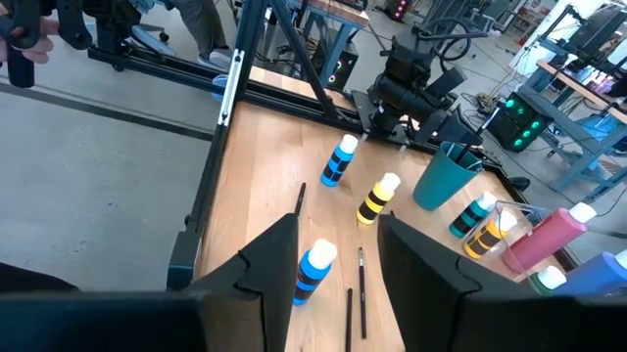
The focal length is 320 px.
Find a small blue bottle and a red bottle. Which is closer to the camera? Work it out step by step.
Small blue bottle: at (598, 279), depth ~ 46.8 cm
Red bottle: at (562, 226), depth ~ 51.7 cm
Comparison: 46.8 < 51.7
Closer: small blue bottle
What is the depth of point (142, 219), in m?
1.29
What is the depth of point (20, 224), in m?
1.11
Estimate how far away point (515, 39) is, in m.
4.79
